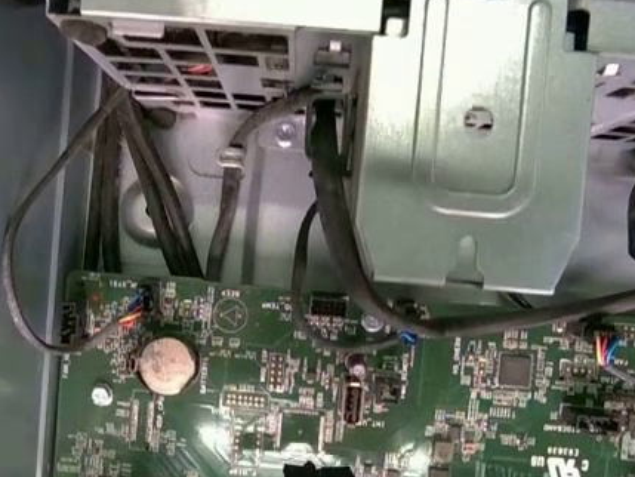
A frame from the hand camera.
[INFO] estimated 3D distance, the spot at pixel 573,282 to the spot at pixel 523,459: 68 mm
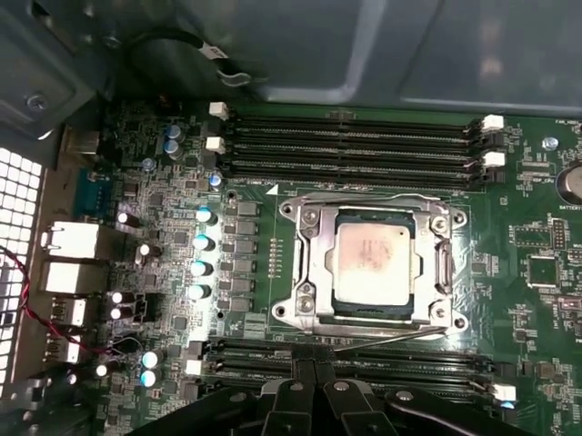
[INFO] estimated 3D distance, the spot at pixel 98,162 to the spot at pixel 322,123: 127 mm
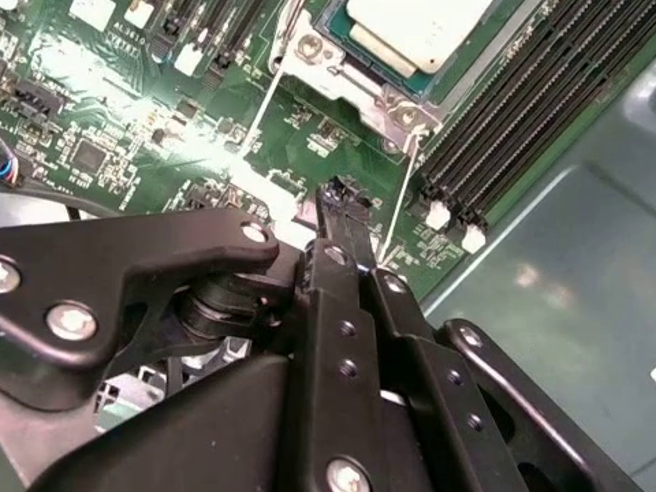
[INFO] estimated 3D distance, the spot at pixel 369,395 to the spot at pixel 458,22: 157 mm
